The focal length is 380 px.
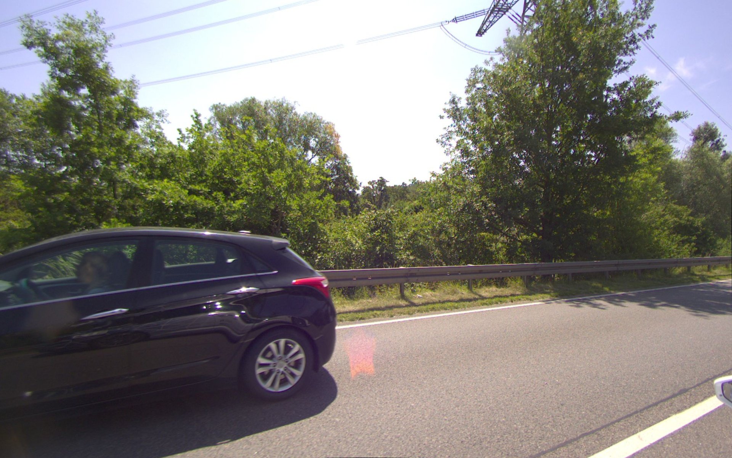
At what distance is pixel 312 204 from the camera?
11.1 m

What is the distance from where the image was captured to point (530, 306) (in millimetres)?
7611

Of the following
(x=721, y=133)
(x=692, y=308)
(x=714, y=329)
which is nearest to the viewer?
(x=714, y=329)

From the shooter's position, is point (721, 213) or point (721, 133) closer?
point (721, 213)

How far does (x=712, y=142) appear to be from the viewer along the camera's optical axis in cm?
4060

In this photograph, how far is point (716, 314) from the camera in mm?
7131

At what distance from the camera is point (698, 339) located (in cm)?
547

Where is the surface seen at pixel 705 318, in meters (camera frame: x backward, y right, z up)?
(-6.75, 6.06, -1.50)

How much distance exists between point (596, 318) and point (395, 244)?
18.5 feet

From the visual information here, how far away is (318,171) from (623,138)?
12.7 metres

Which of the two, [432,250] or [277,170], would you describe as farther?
[432,250]

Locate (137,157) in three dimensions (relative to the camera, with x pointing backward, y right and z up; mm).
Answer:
(-12136, -7464, 2303)

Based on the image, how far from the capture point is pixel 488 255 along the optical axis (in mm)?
17198

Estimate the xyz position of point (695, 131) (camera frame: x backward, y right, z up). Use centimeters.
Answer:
(-4220, 3678, 1080)

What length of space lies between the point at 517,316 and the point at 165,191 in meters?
8.46

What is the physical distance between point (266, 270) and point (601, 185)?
14915mm

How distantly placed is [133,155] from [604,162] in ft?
52.9

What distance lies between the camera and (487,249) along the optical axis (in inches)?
615

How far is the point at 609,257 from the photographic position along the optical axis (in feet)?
45.6

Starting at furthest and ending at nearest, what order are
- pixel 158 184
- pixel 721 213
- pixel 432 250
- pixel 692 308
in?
1. pixel 721 213
2. pixel 432 250
3. pixel 158 184
4. pixel 692 308

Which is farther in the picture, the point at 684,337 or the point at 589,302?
the point at 589,302

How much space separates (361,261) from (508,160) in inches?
382

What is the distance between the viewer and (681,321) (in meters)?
6.44
